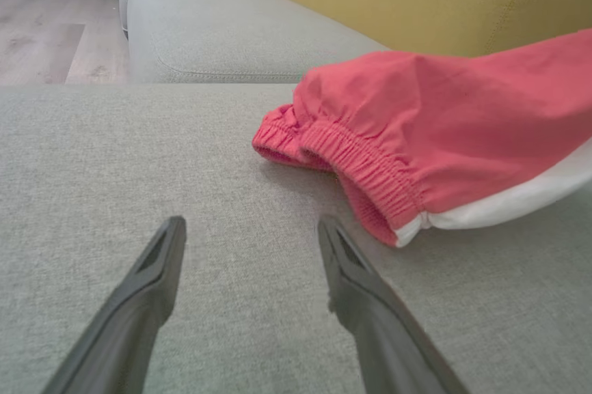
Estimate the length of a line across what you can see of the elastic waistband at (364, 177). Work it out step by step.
Real size ≈ 7.1 cm
Opposite edges: (300, 131), (417, 215)
Size in the image = √((417 - 300)² + (215 - 131)²) = 144 px
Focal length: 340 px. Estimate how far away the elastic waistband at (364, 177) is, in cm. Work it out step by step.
Depth = focal length · real size / size in the image = 340 · 7.1 / 144 = 16.8 cm
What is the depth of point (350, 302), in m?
0.083
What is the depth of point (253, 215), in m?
0.183
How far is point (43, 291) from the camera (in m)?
0.135
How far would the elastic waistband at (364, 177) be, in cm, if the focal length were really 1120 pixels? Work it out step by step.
Depth = focal length · real size / size in the image = 1120 · 7.1 / 144 = 55.2 cm
